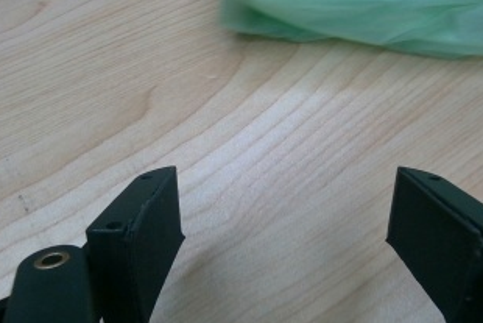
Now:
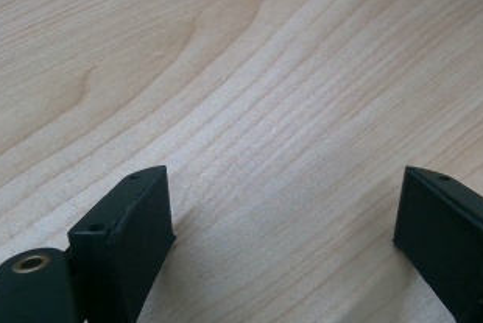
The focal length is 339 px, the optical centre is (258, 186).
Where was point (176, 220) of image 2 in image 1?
[231, 225]
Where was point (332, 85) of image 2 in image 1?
[368, 112]
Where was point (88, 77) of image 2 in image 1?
[150, 94]
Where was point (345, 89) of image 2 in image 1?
[379, 117]
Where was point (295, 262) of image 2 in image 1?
[336, 267]
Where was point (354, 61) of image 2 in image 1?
[387, 92]
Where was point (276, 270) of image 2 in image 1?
[319, 273]
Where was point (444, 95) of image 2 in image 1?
[469, 127]
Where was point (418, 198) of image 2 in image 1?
on the gripper
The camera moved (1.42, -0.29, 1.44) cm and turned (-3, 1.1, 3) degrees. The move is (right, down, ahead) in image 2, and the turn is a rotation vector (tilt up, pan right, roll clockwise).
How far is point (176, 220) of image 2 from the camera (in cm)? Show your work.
Match in image 1: (231, 225)
Lens distortion: small
With the camera's turn undone = (231, 225) rotated by (3, -1.1, -3) degrees = (226, 209)
Parallax in x = 226 − 176 = 50 px
Pixels from centre = 226 − 258 = -32 px
Depth = (focal length × move right − pixels from centre × move ahead) / parallax = (339 × 1.42 − (-32) × 1.44) / 50 = (481.38 − (-46.08)) / 50 = 527.46 / 50 = 10.5 cm
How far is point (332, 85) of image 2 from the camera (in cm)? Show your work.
Match in image 1: (368, 112)
Lens distortion: small
With the camera's turn undone = (368, 112) rotated by (3, -1.1, -3) degrees = (358, 88)
Parallax in x = 358 − 332 = 26 px
Pixels from centre = 358 − 258 = 100 px
Depth = (focal length × move right − pixels from centre × move ahead) / parallax = (339 × 1.42 − 100 × 1.44) / 26 = (481.38 − 144) / 26 = 337.38 / 26 = 13.0 cm
